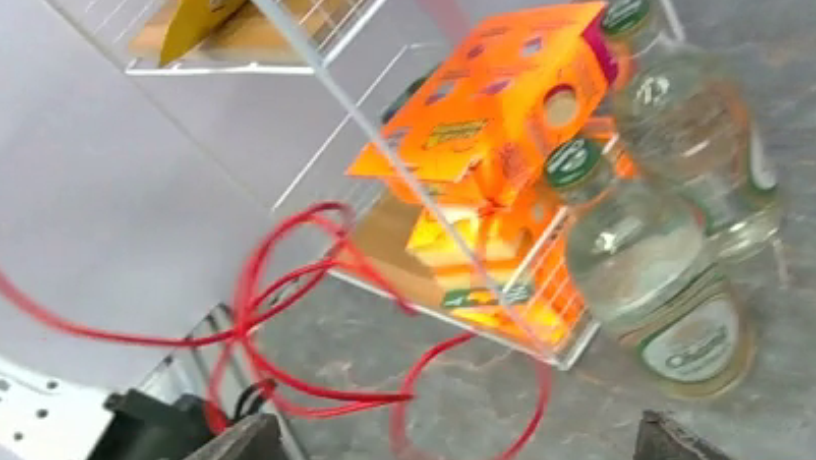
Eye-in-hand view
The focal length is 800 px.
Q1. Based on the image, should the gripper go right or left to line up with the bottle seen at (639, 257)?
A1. right

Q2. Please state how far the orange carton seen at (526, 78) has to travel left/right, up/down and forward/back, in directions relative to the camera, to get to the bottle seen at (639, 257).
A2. 1.8 in right, 4.2 in down, 3.2 in back

